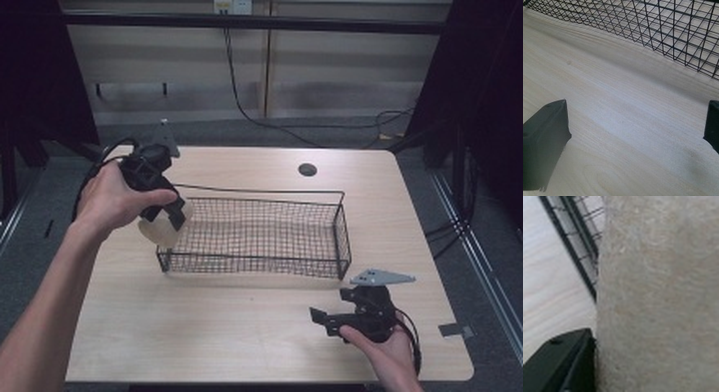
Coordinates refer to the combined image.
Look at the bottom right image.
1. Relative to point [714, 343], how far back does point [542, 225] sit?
From the camera, point [542, 225] is more distant than point [714, 343] by 19.9 centimetres.
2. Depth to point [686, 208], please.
Along the camera's viewing axis, point [686, 208] is 7.1 centimetres out.
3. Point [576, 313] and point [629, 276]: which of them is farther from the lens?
Of point [576, 313] and point [629, 276], the one with the larger depth is point [576, 313].
